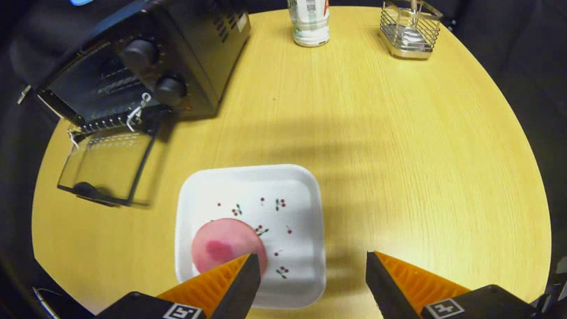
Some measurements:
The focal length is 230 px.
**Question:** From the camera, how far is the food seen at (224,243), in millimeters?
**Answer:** 214 millimeters

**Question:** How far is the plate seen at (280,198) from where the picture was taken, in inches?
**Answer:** 8.9 inches

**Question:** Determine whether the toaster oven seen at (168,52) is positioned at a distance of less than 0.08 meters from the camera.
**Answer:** no

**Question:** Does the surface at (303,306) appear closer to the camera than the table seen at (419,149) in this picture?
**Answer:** yes

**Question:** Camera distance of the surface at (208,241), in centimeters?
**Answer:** 21.9 centimeters

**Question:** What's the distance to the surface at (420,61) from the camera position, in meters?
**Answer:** 0.286 meters

